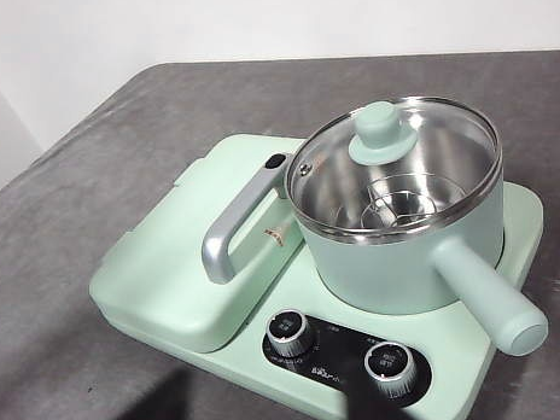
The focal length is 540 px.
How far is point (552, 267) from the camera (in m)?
0.465
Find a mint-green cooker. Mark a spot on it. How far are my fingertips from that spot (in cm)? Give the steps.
Where the fingertips would meet: pixel (266, 384), depth ≈ 12.3 cm
Mint-green cooker: pixel (392, 188), depth ≈ 39.9 cm
Forward = object depth - fingertip depth = 39.9 - 12.3 = 27.6 cm
Right of the fingertips ≈ 9.5 cm
Down from the fingertips ≈ -7.8 cm
Distance = √(forward² + right² + down²) = √(27.6² + 9.5² + (-7.8)²) = 30.2 cm
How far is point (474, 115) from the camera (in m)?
0.406
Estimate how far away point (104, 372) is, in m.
0.553
